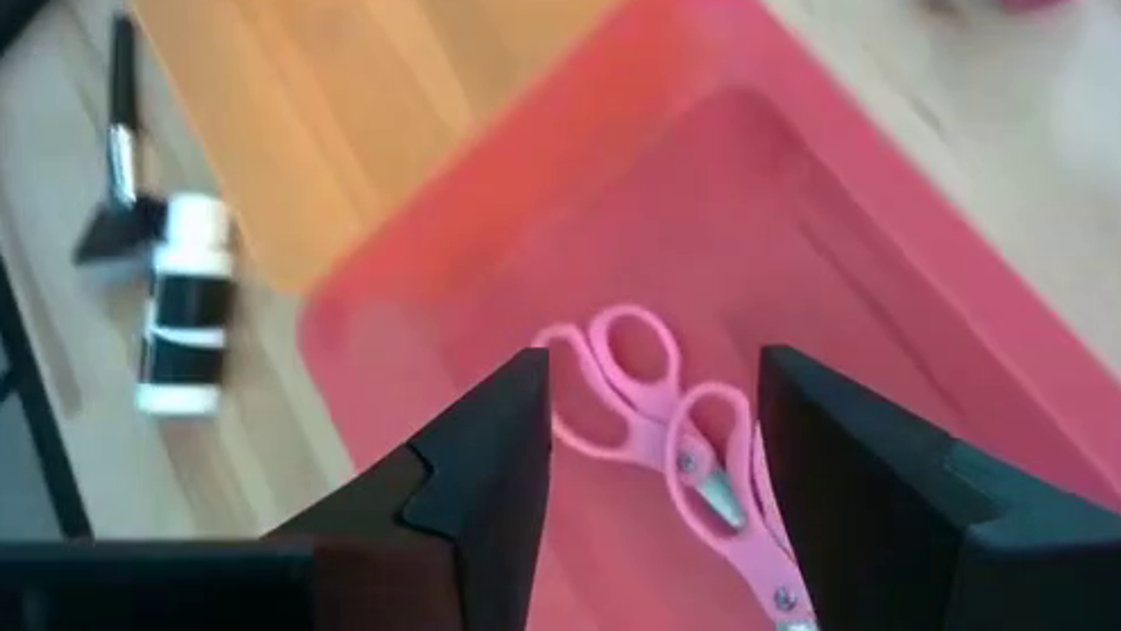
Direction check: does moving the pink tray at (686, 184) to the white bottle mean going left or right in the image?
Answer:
Left.
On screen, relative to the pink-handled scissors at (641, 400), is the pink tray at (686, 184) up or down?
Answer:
Up.
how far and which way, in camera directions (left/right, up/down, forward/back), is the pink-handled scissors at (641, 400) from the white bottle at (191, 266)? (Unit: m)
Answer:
0.199 m to the right, 0.047 m down, 0.071 m back.
